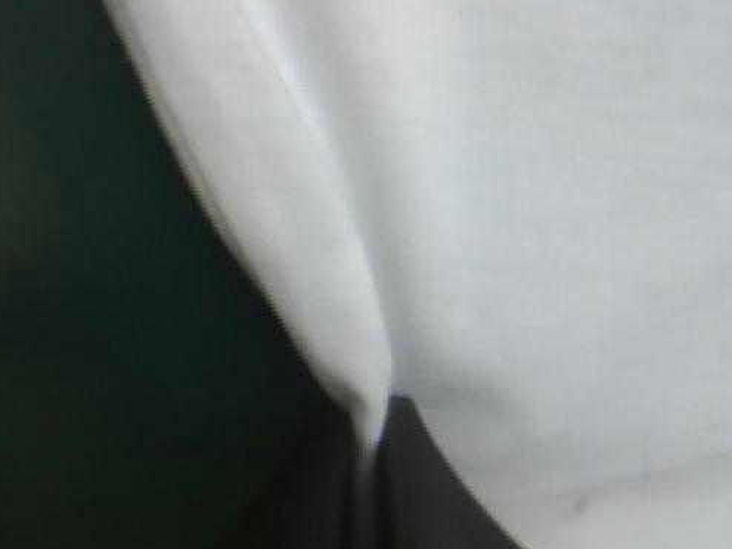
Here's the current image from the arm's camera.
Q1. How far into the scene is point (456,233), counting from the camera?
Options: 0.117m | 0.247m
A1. 0.117m

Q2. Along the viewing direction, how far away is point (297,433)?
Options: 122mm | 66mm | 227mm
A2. 122mm

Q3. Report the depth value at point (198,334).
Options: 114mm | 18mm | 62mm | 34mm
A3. 114mm

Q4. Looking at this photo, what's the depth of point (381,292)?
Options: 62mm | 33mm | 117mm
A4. 117mm

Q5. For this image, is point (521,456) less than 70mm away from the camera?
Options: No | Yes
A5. No

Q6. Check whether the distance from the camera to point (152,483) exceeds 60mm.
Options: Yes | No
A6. Yes

